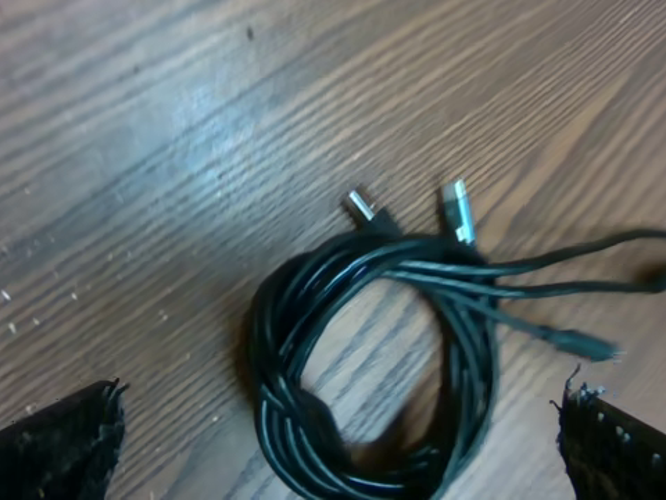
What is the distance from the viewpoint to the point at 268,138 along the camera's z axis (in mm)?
169

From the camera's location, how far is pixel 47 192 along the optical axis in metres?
0.151

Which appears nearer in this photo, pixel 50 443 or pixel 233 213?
pixel 50 443

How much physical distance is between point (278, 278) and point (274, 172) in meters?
0.039

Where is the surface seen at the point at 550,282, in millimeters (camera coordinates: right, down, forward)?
(99, 15, 201)

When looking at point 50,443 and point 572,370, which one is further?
point 572,370

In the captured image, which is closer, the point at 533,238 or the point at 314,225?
the point at 314,225

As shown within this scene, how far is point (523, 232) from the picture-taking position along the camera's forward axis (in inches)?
7.78

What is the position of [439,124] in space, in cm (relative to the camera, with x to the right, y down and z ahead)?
(4.4, -5.2, 18.7)

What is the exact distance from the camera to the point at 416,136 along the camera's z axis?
0.184 meters

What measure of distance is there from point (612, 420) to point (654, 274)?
180mm

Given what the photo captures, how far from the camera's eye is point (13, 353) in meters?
0.149

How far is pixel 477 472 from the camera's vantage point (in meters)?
0.193

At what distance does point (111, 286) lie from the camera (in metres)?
0.156

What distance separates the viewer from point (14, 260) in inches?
5.86

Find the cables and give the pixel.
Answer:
(368, 363)

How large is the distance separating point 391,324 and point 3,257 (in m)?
0.137

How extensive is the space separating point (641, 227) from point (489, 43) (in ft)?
0.384
